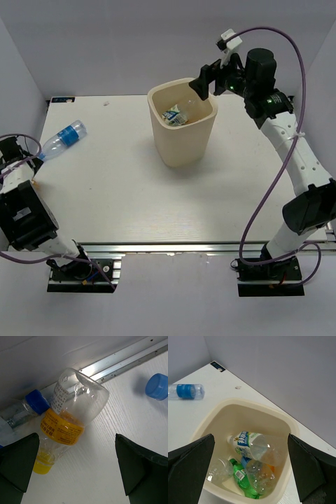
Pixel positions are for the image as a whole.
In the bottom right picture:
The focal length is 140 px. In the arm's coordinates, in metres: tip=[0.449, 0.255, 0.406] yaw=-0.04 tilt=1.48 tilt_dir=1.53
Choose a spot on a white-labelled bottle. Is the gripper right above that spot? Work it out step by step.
White-labelled bottle: at (253, 446)
Spot straight below the gripper: (251, 482)
Error right in the picture ≈ 0.003 m
Error up in the picture ≈ 0.076 m
Picture right, in the arm's axes = (cos(yaw), sin(yaw)) = (cos(-0.04), sin(-0.04)) = (0.999, -0.040)
Picture up, in the arm's axes = (-sin(yaw), cos(yaw)) = (0.040, 0.999)
Move = error right · picture right + error up · picture up = 0.003 · (0.999, -0.040) + 0.076 · (0.040, 0.999) = (0.006, 0.076) m
Goal = tip + move = (0.449, 0.255) + (0.006, 0.076) = (0.455, 0.331) m
Distance to move = √(0.006² + 0.076²) = 0.076 m
Lined up (within 0.02 m)? 0.076 ≥ 0.02, so no
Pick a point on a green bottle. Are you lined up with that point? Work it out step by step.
Green bottle: at (239, 476)
Spot straight below the gripper: (251, 482)
Error right in the picture ≈ -0.036 m
Error up in the picture ≈ 0.028 m
Picture right, in the arm's axes = (cos(yaw), sin(yaw)) = (cos(-0.04), sin(-0.04)) = (0.999, -0.040)
Picture up, in the arm's axes = (-sin(yaw), cos(yaw)) = (0.040, 0.999)
Move = error right · picture right + error up · picture up = -0.036 · (0.999, -0.040) + 0.028 · (0.040, 0.999) = (-0.035, 0.029) m
Goal = tip + move = (0.449, 0.255) + (-0.035, 0.029) = (0.414, 0.284) m
Distance to move = √((-0.035)² + 0.029²) = 0.045 m
Lined up (within 0.02 m)? 0.045 ≥ 0.02, so no
